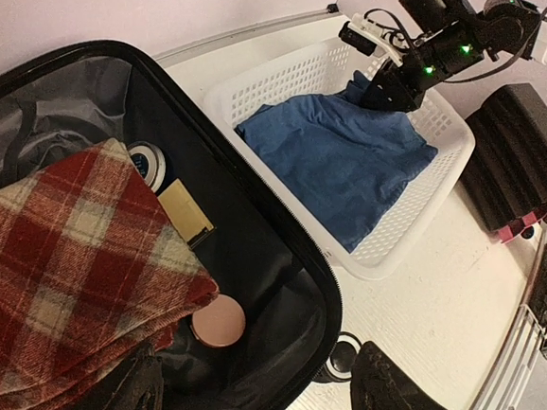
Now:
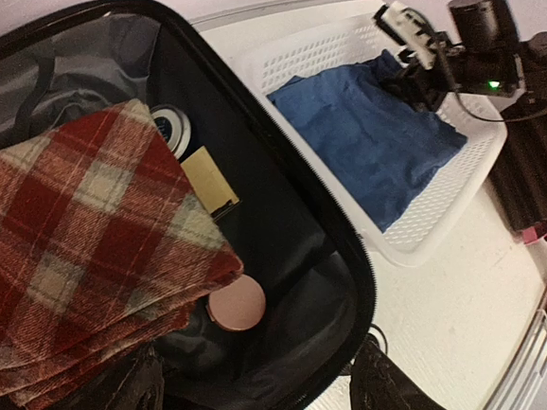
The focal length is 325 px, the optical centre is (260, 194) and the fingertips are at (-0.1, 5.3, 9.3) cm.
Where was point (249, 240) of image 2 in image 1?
[226, 264]
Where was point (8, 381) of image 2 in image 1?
[15, 403]
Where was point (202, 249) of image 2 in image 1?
[180, 274]
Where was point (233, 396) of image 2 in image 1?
[218, 405]
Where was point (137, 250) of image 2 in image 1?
[123, 279]
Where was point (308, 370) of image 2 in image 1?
[284, 378]
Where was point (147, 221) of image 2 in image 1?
[130, 251]
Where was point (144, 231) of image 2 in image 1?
[128, 261]
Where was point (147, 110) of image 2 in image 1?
[124, 148]
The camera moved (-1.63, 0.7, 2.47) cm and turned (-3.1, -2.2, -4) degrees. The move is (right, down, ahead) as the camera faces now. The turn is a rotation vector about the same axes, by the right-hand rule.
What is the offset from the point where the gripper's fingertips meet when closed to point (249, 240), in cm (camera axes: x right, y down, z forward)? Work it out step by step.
Same point in image 1: (226, 264)
Lens distortion: too large to triangulate
Depth ≈ 30.7 cm
Right of the camera = (x - centre x) * depth / focal length = (249 - 260) * 30.7 / 325 = -1.0 cm
Down from the camera = (y - centre y) * depth / focal length = (240 - 194) * 30.7 / 325 = 4.3 cm
From the fingertips = (right, down, depth) - fingertips = (-1.0, 4.3, 30.7) - (-0.1, 5.3, 9.3) = (-0.9, -1.0, 21.4) cm
Between the fingers? no
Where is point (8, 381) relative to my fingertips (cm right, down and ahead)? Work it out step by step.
Same point in image 1: (15, 403)
Lens distortion: too large to triangulate
Depth ≈ 15.9 cm
Right of the camera ≈ -18.4 cm
Down from the camera ≈ 13.6 cm
From the fingertips = (right, down, depth) - fingertips = (-18.4, 13.6, 15.9) - (-0.1, 5.3, 9.3) = (-18.3, 8.3, 6.6) cm
Between the fingers? no
